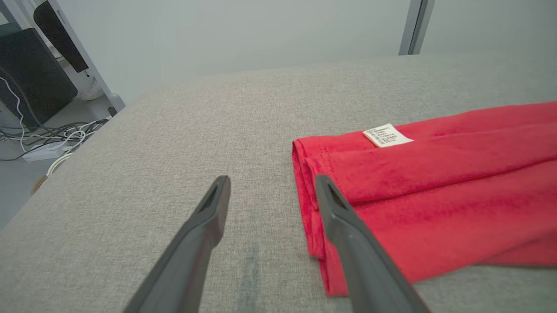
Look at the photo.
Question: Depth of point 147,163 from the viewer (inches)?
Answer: 8.6 in or so.

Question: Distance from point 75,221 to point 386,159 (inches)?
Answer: ~10.3 in

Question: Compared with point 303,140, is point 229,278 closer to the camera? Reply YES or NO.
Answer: YES

